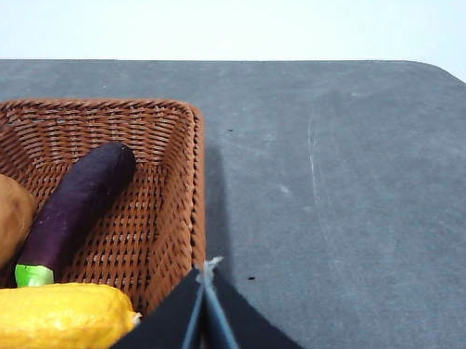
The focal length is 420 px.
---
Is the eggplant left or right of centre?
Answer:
left
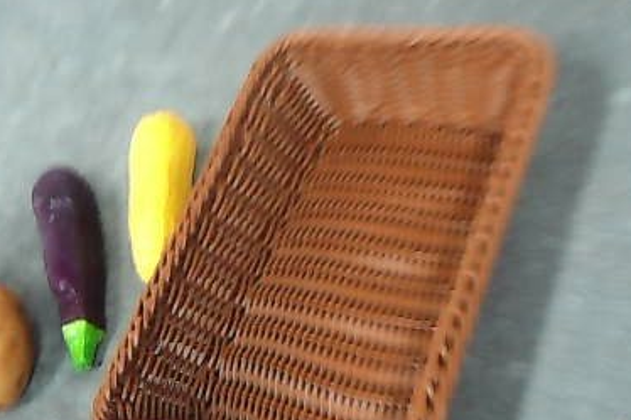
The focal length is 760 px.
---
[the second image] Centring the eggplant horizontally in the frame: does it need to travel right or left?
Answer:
right
